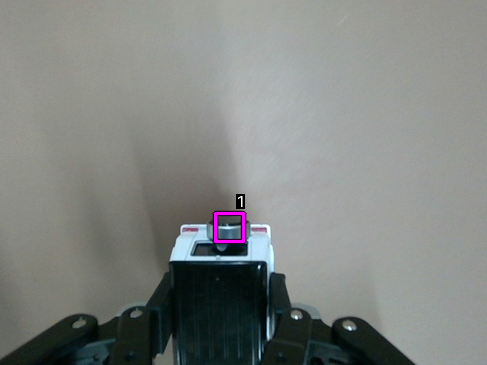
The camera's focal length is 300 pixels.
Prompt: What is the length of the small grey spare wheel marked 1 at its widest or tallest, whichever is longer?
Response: Around 22 mm

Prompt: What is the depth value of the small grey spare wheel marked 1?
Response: Around 144 mm

